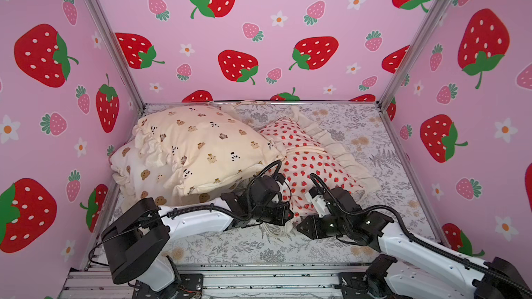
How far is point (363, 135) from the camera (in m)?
1.135
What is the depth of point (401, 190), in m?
0.960
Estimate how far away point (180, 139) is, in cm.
82.9
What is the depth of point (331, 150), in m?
1.062
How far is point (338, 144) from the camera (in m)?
1.096
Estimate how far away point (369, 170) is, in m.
1.005
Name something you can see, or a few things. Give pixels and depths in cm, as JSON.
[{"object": "cream bear print pillow", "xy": [199, 149], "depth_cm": 79.5}]
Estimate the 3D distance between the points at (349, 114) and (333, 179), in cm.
42.5
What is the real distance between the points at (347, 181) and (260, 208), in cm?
41.0
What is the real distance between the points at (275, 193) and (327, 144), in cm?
50.7
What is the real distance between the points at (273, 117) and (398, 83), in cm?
57.8
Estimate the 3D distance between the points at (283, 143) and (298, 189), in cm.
18.3
